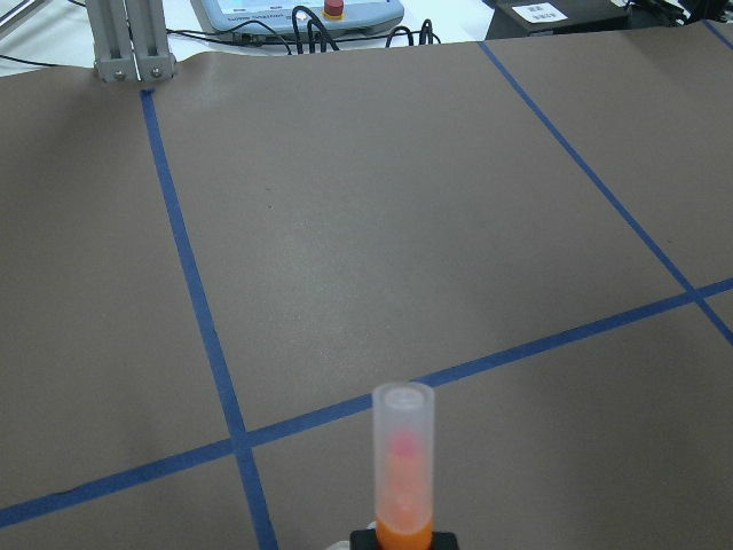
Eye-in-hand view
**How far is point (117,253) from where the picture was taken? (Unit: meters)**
That's 0.396 m.

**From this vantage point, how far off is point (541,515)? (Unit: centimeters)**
Roughly 32.9 cm.

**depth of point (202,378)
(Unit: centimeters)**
About 34.8 cm from the camera.

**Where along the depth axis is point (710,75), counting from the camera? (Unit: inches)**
The camera is 27.8 in from point (710,75).

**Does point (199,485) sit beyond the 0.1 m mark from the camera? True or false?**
true

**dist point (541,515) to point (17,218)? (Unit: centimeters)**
Close to 42.5 cm.

